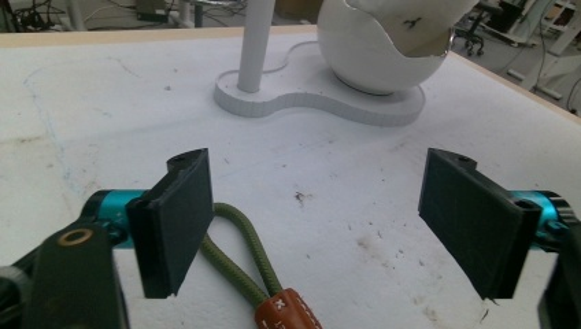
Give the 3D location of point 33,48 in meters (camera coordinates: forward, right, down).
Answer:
(0.255, -0.221, -0.099)

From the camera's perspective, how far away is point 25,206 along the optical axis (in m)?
0.151

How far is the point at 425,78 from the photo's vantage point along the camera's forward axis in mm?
296

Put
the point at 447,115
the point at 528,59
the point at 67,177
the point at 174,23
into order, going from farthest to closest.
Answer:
1. the point at 528,59
2. the point at 174,23
3. the point at 447,115
4. the point at 67,177

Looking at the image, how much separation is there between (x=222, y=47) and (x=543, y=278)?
36.3cm

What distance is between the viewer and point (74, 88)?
230mm

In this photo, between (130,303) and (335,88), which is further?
(335,88)

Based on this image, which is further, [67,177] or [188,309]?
[67,177]

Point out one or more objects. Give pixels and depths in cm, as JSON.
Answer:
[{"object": "brown leather tag", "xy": [288, 311], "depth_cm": 13.2}]

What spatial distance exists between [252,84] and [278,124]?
4.1 centimetres

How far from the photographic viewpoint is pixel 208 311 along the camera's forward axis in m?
0.136

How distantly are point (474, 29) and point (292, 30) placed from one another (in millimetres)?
3951

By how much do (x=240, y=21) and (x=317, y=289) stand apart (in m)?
2.245

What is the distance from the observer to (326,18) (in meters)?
0.280

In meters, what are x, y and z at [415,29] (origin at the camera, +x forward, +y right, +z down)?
(0.291, 0.125, -0.132)

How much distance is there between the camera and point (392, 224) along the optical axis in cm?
20.4

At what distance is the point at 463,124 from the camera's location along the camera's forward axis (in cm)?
35.3

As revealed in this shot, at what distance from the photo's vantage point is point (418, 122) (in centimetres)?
32.7
